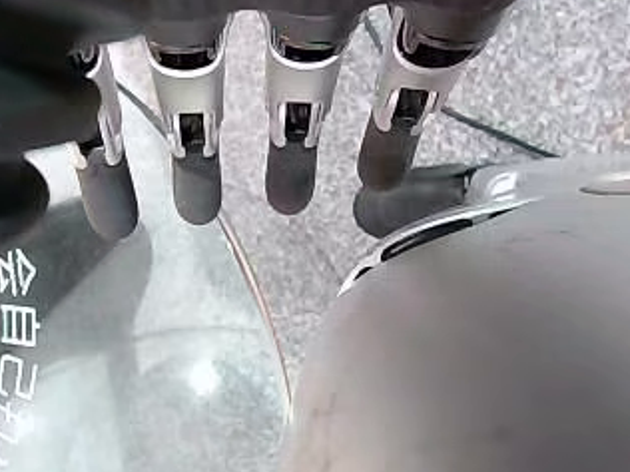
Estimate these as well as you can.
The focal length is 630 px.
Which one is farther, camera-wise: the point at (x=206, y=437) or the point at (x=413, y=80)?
point at (x=206, y=437)
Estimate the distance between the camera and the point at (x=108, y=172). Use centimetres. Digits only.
12.2
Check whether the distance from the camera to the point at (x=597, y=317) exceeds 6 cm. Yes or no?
Yes
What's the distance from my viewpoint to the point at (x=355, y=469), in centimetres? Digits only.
11.4
